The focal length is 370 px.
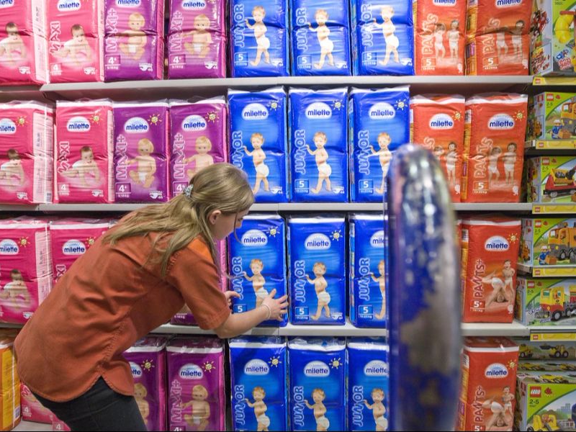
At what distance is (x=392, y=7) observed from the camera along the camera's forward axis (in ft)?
5.79

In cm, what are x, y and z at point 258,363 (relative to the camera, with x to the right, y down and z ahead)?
(-14, 71, 180)

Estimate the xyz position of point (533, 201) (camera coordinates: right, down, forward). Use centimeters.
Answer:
(123, -7, 189)

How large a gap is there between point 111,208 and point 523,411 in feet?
7.44

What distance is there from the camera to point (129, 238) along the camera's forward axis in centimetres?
123

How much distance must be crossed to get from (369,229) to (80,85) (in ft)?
5.26

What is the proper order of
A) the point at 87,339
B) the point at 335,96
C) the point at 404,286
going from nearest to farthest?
the point at 404,286 → the point at 87,339 → the point at 335,96

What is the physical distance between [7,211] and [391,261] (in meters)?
2.41

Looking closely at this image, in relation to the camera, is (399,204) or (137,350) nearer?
(399,204)

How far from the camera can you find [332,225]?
5.82 ft

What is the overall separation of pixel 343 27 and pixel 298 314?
1399mm

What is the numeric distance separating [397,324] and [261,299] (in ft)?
4.40

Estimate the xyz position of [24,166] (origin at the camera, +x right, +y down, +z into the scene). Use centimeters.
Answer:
(-132, -25, 187)

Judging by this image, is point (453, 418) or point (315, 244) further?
point (315, 244)

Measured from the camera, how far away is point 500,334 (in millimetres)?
1804

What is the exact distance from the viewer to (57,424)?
1879 mm

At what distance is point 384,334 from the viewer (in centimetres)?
183

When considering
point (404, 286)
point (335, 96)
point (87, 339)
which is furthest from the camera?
point (335, 96)

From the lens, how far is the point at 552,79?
1799 mm

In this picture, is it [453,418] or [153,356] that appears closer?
[453,418]

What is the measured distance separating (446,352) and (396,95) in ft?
4.89

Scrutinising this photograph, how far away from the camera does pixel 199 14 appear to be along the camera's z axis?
181cm

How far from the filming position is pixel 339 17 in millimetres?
1788
